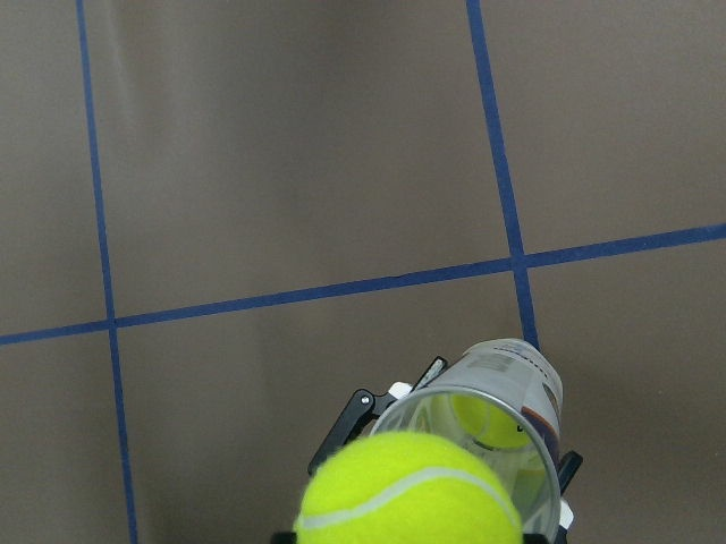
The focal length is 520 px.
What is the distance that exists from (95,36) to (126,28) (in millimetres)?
41

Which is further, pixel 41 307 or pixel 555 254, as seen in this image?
pixel 41 307

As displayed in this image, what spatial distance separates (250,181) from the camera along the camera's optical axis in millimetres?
473

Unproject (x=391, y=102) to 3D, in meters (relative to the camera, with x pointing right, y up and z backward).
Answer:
(0.023, 0.137, -0.427)

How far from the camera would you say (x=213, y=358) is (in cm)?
48.4

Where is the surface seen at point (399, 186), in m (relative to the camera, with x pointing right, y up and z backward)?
(0.030, 0.068, -0.424)

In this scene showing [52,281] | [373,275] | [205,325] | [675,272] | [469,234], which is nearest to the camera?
[675,272]

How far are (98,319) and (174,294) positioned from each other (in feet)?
0.327

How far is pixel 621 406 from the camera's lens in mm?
365

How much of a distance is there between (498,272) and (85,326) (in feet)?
1.373

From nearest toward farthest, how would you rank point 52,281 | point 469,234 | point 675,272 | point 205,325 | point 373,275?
point 675,272
point 469,234
point 373,275
point 205,325
point 52,281

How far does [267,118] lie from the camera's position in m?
0.468

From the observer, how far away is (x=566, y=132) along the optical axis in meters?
0.380

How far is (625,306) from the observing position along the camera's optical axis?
0.365 metres

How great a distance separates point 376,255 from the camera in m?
0.430

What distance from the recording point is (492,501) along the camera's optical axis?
0.423ft

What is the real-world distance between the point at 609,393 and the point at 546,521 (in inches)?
7.51

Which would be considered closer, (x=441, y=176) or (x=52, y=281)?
(x=441, y=176)

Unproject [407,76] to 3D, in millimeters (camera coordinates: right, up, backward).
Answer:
(36, 157, -423)

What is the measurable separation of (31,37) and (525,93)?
0.536 metres

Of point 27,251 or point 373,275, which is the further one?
point 27,251

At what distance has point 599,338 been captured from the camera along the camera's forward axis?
0.370 metres

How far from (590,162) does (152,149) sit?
39.7 centimetres
